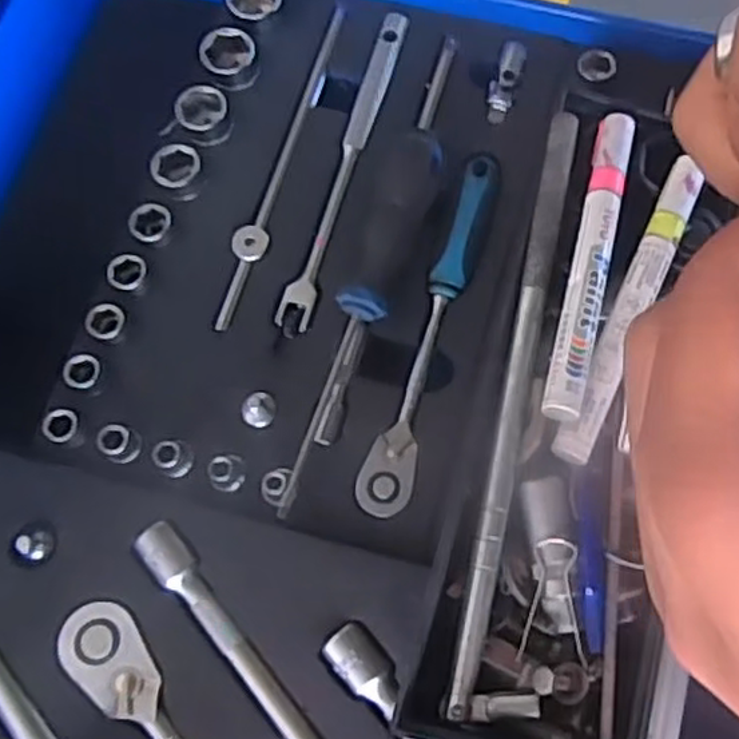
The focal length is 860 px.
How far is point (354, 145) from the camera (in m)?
0.434
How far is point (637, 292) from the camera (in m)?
0.347
